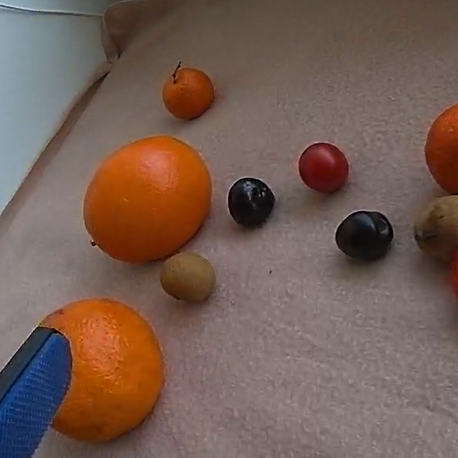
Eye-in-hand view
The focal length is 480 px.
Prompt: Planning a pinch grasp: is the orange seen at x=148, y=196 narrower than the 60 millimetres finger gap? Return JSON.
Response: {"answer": false}

